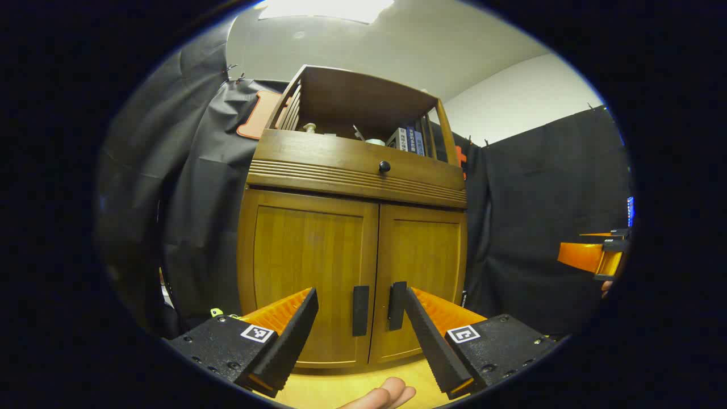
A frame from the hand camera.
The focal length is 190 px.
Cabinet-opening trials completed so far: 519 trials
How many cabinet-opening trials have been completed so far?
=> So far, 519 trials have been completed.
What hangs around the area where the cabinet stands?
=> Black sheets or curtains hang around the cabinet on both sides.
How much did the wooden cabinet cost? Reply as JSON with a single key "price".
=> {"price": "can't tell from the photo"}
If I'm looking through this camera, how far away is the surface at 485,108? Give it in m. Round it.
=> 1.56 meters
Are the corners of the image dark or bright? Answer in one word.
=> Dark
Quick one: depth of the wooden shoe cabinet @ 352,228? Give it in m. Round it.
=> 0.33 meters
